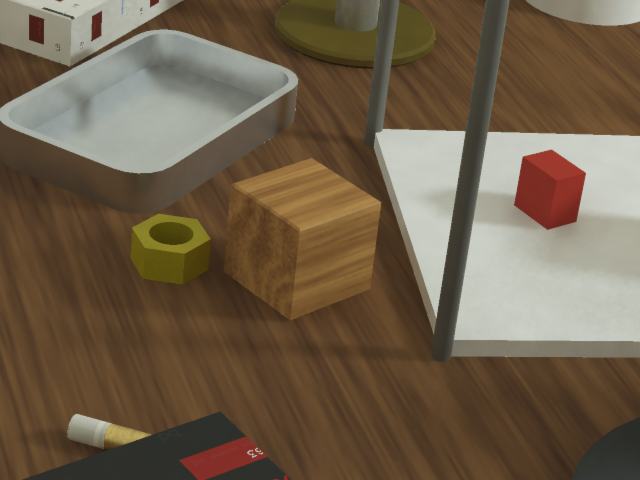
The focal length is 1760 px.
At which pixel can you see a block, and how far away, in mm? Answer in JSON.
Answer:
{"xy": [549, 189], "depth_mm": 857}

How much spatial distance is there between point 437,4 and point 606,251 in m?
0.315

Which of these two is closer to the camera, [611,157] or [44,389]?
[44,389]

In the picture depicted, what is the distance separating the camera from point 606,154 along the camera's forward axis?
94.1 cm

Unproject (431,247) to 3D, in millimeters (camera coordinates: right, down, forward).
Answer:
(53, 4, 840)

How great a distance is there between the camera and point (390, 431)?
72.6cm

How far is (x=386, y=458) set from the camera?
71.0 cm

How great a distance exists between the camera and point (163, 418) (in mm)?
719

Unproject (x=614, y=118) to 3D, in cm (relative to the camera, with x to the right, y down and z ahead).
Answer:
(16.8, -6.9, 100.1)

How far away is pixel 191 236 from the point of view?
0.818m

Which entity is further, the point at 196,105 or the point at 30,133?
the point at 196,105

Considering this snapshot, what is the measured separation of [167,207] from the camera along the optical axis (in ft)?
2.840

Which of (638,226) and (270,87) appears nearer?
(638,226)

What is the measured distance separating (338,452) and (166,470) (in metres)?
0.163

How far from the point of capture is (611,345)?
2.578 feet

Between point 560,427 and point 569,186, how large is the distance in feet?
0.524

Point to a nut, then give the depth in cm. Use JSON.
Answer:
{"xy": [170, 249], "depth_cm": 79.9}

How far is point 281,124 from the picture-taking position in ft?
3.099

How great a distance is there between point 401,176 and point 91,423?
0.264 meters
